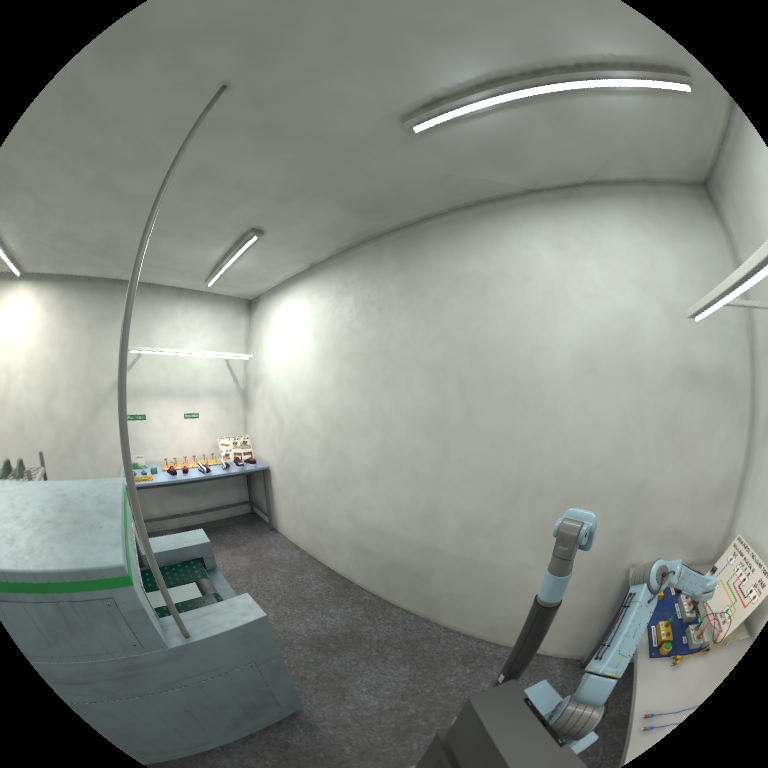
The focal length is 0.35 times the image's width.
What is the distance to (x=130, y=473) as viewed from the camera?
1.347ft

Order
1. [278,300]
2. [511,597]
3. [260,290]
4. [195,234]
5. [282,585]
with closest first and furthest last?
[511,597]
[195,234]
[282,585]
[278,300]
[260,290]

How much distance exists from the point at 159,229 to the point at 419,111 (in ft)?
5.993

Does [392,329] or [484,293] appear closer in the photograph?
[484,293]

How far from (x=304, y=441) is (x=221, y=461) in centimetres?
122.9

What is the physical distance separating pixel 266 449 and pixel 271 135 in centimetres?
281.3

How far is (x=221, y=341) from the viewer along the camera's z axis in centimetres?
282.7

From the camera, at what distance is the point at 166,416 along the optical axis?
229.2 centimetres

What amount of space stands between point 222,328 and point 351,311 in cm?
193.2

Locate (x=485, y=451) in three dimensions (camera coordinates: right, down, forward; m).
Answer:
(0.523, 0.348, 1.306)

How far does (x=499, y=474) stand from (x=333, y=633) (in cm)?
156.6

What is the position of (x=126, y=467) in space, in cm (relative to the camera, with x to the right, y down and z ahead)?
(-59.3, 19.2, 40.4)

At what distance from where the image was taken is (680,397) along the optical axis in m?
0.681

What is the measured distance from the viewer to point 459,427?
1.403 m

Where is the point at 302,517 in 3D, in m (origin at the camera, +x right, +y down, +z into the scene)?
(-0.791, 1.296, 2.341)

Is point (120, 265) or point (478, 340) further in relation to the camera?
point (120, 265)

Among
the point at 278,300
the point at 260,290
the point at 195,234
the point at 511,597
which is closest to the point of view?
the point at 511,597

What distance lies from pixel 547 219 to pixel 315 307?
72.98 inches

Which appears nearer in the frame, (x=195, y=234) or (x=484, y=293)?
(x=484, y=293)

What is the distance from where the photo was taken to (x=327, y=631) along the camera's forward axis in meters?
1.302

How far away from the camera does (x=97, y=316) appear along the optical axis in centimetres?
159.6

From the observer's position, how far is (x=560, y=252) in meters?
1.041

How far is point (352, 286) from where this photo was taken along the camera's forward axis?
1.930 metres
